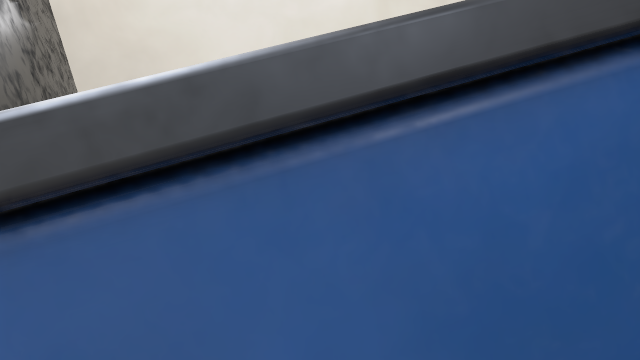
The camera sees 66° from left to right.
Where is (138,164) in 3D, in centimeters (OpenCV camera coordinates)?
(-12.1, -1.0, 32.7)

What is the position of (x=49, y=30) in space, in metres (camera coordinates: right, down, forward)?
(-0.726, -0.401, 1.311)

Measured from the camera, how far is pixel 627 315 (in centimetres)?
42.7

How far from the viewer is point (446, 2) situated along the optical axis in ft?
7.560

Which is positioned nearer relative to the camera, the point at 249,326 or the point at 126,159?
the point at 126,159

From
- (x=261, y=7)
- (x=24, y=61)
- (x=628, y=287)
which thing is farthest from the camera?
(x=261, y=7)

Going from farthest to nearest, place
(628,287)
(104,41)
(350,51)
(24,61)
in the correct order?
1. (104,41)
2. (24,61)
3. (628,287)
4. (350,51)

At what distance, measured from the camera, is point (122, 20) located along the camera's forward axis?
6.549ft

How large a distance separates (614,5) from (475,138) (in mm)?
162

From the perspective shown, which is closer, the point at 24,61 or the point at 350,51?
the point at 350,51

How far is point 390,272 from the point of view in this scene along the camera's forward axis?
1.250ft

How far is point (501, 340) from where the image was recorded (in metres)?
0.400

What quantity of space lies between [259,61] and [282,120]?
0.044 meters

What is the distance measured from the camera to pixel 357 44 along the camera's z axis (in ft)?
1.172

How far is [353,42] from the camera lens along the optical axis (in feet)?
1.170

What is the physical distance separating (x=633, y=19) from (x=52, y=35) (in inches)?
54.11

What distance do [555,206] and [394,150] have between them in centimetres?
15.1

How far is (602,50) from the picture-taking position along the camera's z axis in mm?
440

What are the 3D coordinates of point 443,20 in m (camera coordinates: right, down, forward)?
(0.094, -0.121, 0.372)

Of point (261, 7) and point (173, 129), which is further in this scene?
point (261, 7)

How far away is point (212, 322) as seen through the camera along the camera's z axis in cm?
35.2

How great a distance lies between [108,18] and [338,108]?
1944mm

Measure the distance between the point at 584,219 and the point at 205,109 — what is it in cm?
32.7
